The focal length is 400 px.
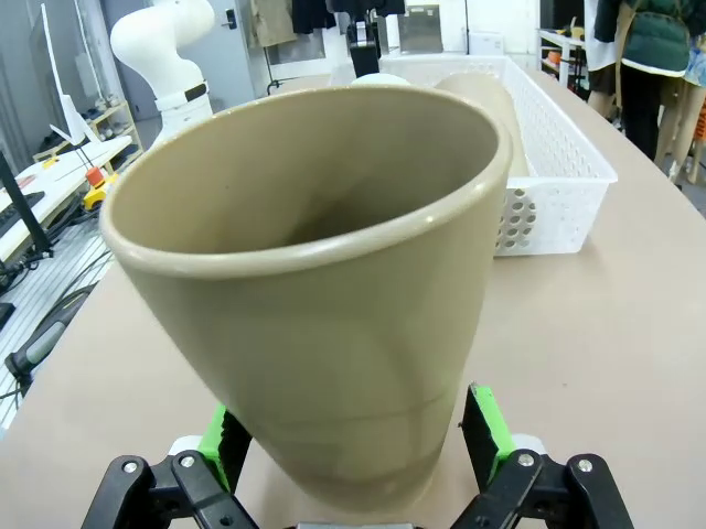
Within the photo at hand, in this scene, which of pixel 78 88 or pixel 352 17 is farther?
pixel 78 88

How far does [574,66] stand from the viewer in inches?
86.17

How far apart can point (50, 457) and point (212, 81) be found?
13.083ft

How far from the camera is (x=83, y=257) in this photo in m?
0.64

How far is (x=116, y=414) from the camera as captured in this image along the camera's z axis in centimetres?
21.4

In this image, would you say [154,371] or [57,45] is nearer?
[154,371]

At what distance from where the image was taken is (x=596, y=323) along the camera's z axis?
225mm

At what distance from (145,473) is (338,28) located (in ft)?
12.98

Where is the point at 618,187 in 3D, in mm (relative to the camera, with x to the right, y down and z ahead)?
(271, -95, 345)

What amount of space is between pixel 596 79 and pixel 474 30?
1853mm

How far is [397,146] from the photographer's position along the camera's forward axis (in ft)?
0.36

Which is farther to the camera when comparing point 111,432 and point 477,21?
point 477,21

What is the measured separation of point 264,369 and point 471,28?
3.94 m

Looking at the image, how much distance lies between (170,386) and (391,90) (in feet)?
0.71

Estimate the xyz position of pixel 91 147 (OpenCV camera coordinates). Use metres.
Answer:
(-0.809, -0.407, 0.997)

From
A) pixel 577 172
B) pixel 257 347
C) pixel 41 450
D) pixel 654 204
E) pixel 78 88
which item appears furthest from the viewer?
pixel 78 88

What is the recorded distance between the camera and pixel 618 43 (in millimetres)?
1285

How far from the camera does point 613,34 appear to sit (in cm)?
131.2

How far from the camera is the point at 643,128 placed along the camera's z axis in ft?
4.57

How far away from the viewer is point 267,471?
182 mm

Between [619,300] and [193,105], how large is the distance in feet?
2.60

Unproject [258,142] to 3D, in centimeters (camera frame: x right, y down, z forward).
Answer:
(-2.8, -3.9, 10.8)

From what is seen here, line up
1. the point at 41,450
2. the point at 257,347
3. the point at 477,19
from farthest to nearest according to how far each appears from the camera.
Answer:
the point at 477,19, the point at 41,450, the point at 257,347
